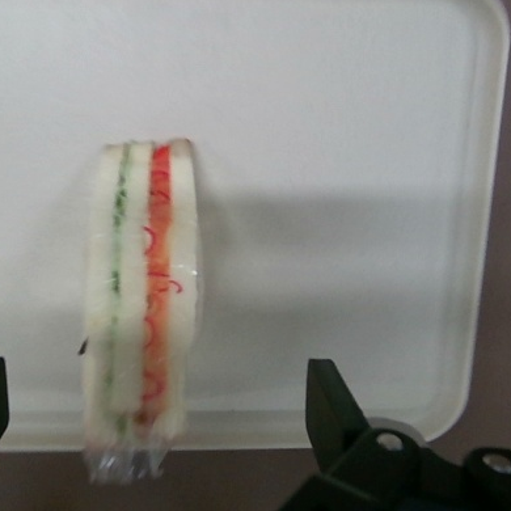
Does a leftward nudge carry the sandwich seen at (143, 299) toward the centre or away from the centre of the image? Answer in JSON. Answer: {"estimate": "away from the centre"}
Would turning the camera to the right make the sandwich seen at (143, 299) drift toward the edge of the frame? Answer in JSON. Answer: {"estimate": "yes"}
